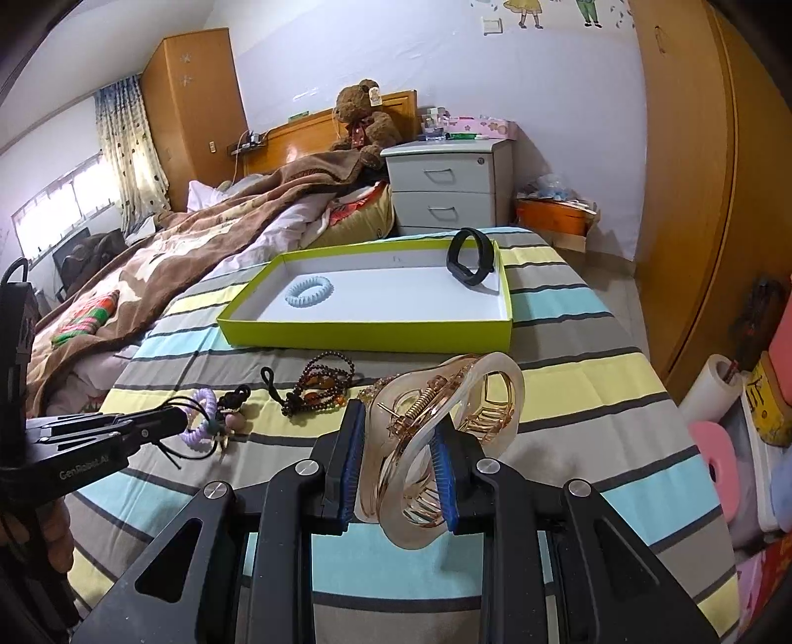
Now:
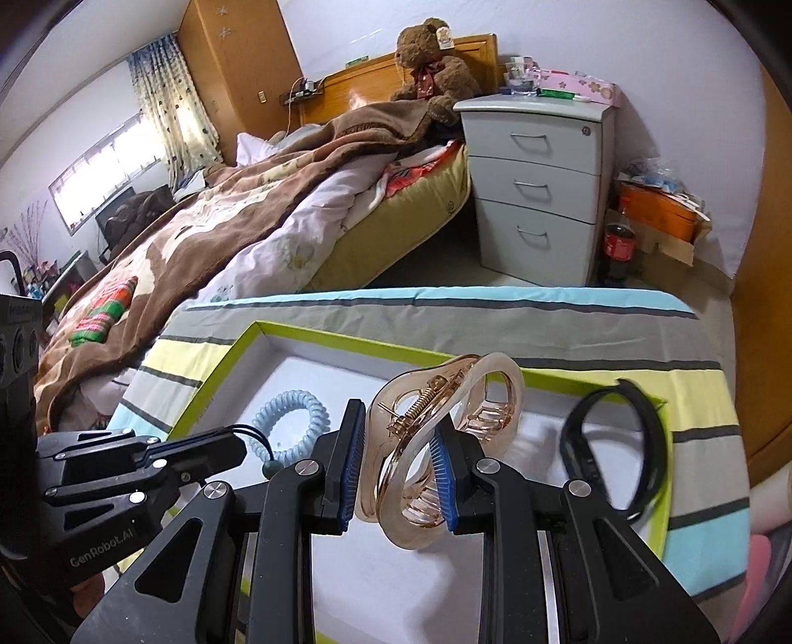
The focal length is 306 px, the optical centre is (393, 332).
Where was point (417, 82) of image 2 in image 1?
[351, 135]
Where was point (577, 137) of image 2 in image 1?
[474, 166]
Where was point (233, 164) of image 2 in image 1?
[183, 210]
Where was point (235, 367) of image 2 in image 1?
[269, 276]
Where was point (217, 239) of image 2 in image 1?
[197, 256]
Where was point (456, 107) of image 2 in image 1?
[382, 153]
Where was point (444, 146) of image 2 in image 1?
[373, 186]
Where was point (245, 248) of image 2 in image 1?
[227, 258]
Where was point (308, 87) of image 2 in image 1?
[254, 139]
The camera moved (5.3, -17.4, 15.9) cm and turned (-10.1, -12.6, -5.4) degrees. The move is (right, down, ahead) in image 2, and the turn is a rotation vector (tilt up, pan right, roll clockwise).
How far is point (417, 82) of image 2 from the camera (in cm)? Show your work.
Match in image 1: (351, 135)
Lens distortion: too large to triangulate
Estimated depth ≈ 79.4 cm
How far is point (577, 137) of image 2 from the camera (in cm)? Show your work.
Match in image 1: (474, 166)
Lens distortion: too large to triangulate
Estimated depth ≈ 50.6 cm
